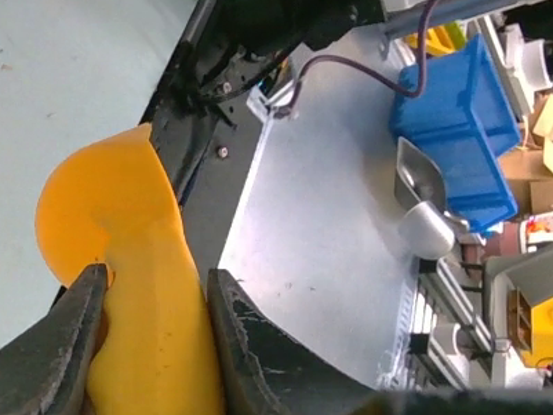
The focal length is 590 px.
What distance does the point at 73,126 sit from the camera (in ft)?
1.273

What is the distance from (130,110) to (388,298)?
1.488ft

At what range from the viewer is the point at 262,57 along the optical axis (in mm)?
558

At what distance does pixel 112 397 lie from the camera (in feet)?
0.286

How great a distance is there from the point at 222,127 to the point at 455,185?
18.39 inches

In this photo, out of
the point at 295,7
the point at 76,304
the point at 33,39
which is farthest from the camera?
the point at 295,7

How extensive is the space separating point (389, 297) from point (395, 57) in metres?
0.354

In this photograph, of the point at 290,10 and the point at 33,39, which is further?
the point at 290,10

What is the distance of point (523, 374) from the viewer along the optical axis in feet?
3.467

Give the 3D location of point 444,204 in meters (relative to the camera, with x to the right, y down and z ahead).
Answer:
(0.228, -0.004, 0.879)

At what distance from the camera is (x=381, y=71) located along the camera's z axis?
2.800 feet

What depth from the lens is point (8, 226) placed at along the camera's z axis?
335 mm

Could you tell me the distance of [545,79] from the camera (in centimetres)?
146.3

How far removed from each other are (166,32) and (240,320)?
421mm

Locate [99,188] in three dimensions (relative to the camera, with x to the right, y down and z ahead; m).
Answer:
(-0.054, -0.006, 0.177)

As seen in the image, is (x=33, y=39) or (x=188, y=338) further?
(x=33, y=39)

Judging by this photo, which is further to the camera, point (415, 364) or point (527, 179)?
point (527, 179)

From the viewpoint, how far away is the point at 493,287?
8.790 ft

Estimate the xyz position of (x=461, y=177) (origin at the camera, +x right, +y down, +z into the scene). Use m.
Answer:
(0.246, -0.042, 0.868)

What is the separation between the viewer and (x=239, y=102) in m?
0.548

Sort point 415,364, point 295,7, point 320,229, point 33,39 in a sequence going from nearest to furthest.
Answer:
1. point 33,39
2. point 295,7
3. point 320,229
4. point 415,364

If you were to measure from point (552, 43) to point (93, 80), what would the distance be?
51.78 inches

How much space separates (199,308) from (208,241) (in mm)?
371
